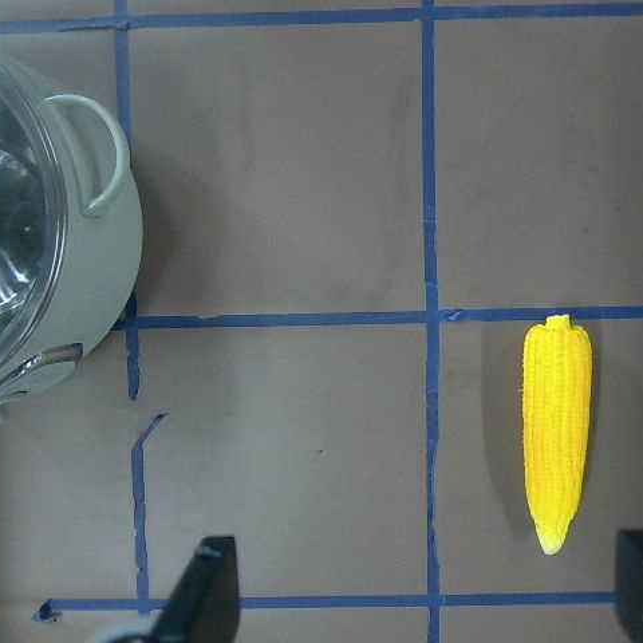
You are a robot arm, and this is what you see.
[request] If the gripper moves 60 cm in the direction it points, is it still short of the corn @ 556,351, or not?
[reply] no
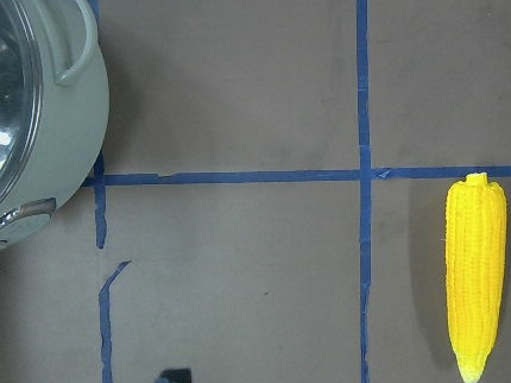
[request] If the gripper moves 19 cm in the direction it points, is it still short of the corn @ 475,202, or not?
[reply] yes
